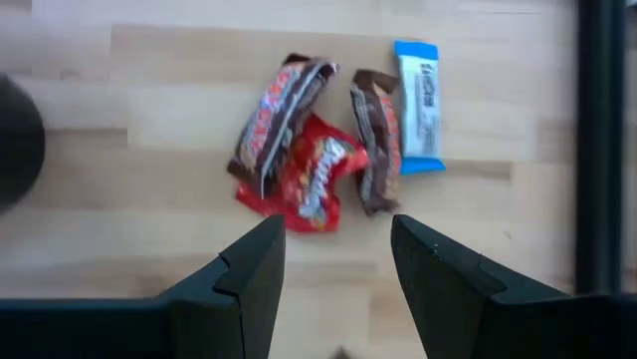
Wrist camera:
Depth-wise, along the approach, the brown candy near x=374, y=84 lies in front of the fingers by 12.6 centimeters.
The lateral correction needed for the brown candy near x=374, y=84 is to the right.
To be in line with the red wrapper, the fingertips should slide 0.3 centimeters left.
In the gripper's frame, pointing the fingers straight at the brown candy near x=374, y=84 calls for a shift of 2.8 centimeters right and 3.8 centimeters up.
